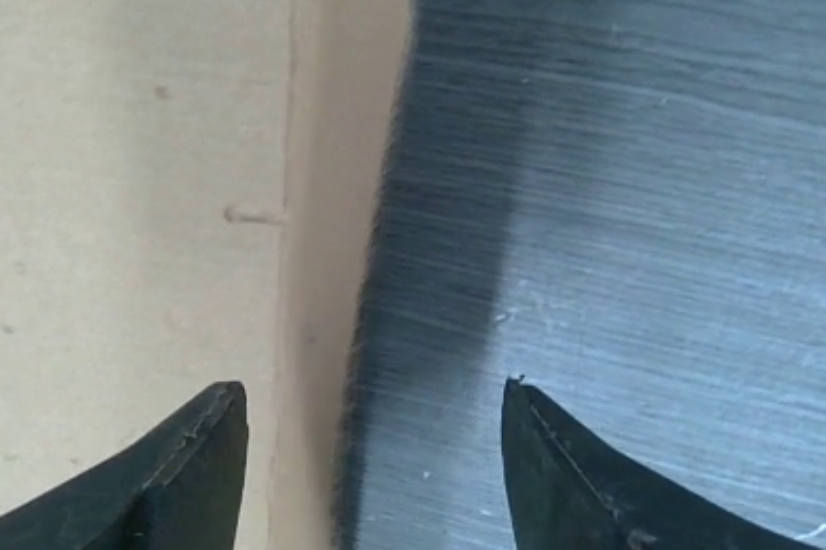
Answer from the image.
1. Check the distance from my fingertips to the box at x=64, y=41. Measure in meters. Leave out the unit.
0.140
